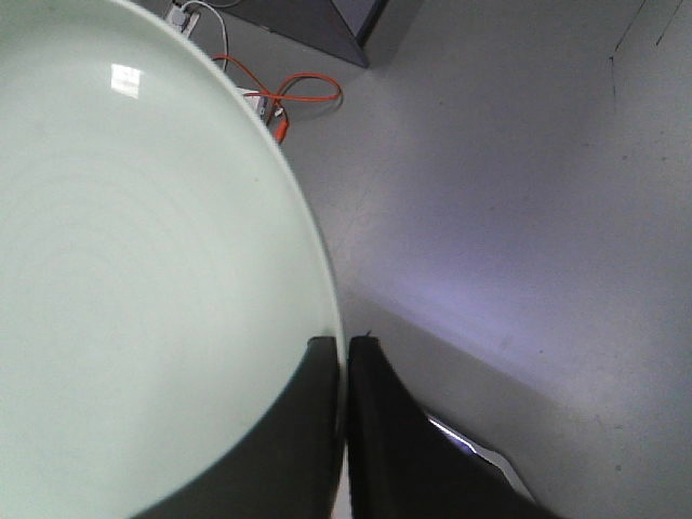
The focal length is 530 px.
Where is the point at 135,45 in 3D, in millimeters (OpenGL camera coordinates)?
(-56, 52, -144)

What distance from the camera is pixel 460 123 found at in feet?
4.01

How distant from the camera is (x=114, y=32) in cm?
14.3

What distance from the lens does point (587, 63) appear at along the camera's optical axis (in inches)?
44.51

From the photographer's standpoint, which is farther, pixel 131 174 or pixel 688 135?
pixel 688 135

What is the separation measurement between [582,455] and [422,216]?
0.57 m

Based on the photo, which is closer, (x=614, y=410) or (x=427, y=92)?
(x=614, y=410)

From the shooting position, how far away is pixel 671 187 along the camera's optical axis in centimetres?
103.7

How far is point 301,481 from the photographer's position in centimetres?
6.9

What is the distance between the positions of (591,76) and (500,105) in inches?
7.45

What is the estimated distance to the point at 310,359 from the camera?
0.11 meters

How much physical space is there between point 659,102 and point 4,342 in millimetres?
1203

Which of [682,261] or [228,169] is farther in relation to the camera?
[682,261]

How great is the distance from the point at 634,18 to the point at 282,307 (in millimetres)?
1244

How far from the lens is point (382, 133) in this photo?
1302 mm

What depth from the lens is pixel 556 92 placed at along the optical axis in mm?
1146

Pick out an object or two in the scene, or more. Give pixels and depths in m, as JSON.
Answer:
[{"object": "plate", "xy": [142, 281], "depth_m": 0.157}]

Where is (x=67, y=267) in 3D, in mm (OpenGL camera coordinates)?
(-85, -8, -163)
